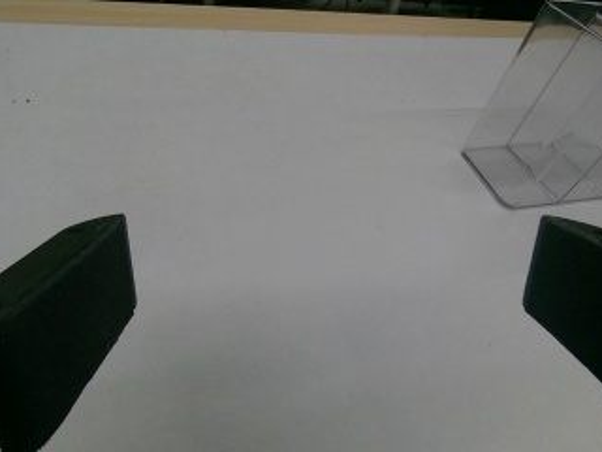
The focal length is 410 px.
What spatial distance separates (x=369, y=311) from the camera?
0.630ft

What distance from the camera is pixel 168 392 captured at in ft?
0.507

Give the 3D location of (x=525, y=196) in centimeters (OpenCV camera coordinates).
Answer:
(14.0, -1.8, 25.2)

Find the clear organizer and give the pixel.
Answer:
(578,121)

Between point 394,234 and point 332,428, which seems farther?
point 394,234

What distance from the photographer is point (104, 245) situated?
0.078 m

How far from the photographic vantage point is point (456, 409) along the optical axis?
0.167m

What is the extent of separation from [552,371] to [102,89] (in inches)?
12.15

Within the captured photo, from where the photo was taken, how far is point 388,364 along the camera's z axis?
0.176 m

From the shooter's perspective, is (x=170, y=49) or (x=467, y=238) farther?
(x=170, y=49)

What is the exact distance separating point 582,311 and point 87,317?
0.315 feet

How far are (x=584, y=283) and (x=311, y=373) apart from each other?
11.3 cm

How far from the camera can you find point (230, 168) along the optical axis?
0.242m

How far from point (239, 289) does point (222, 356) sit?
33 millimetres

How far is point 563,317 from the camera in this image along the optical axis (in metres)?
0.087

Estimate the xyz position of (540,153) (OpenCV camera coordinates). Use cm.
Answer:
(13.2, -4.0, 22.3)

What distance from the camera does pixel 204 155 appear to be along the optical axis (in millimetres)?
246
